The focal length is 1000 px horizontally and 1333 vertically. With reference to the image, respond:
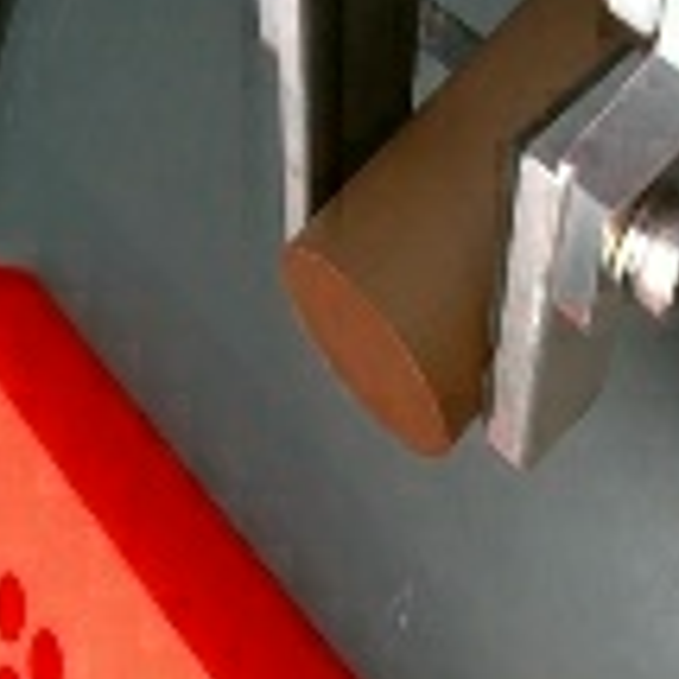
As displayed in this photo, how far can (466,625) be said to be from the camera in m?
0.255

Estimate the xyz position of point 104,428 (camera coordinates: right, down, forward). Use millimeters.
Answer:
(-72, 21, 310)

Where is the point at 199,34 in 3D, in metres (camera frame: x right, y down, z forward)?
(-0.044, -0.071, 0.326)

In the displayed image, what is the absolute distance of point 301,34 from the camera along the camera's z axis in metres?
0.145

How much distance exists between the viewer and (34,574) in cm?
28.1

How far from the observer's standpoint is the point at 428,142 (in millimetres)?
157

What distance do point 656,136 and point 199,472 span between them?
0.220 meters

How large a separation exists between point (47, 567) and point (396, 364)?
166 millimetres

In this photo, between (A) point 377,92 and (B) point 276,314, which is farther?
(B) point 276,314

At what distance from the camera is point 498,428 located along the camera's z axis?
0.141m

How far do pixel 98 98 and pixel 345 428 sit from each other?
0.447ft

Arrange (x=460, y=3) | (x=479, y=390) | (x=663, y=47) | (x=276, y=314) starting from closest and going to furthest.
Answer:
(x=663, y=47), (x=479, y=390), (x=460, y=3), (x=276, y=314)

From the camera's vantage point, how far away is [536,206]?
12.0cm

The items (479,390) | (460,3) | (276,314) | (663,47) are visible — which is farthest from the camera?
(276,314)

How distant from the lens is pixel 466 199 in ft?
0.496

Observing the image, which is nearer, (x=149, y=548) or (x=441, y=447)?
(x=441, y=447)

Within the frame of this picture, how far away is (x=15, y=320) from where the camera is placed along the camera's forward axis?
334 mm

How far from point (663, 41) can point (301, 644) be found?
191mm

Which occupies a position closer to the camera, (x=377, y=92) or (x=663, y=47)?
(x=663, y=47)

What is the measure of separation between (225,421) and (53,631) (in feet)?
0.229

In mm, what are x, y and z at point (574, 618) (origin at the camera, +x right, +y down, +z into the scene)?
(58, 51, 238)

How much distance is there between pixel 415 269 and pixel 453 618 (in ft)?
0.423

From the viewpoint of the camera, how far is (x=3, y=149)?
0.383m
